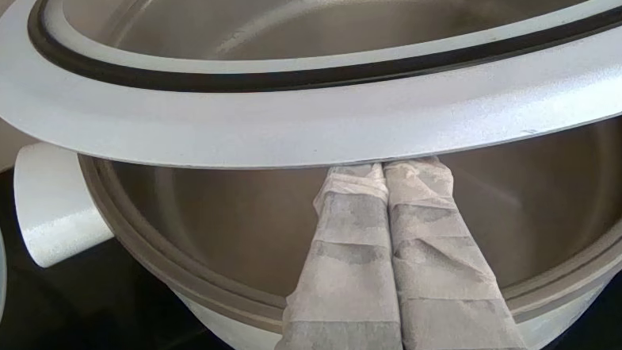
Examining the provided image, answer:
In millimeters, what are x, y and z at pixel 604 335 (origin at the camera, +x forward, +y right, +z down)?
(291, 171, 93)

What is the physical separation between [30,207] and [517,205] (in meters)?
0.259

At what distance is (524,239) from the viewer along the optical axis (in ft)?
0.924

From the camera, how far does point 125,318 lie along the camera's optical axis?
31.8 cm

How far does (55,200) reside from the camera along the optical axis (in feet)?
0.829

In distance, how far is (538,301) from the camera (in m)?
0.174

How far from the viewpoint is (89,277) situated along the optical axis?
1.105 feet

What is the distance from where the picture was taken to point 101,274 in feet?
1.108

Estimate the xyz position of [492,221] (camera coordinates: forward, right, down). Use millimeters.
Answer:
(298, 107, 27)

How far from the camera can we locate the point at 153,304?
32.1 cm

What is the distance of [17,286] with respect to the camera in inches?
13.30

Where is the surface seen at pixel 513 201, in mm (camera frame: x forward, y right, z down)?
(301, 120, 16)

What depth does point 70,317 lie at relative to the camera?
0.322 meters

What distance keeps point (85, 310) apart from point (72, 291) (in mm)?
17
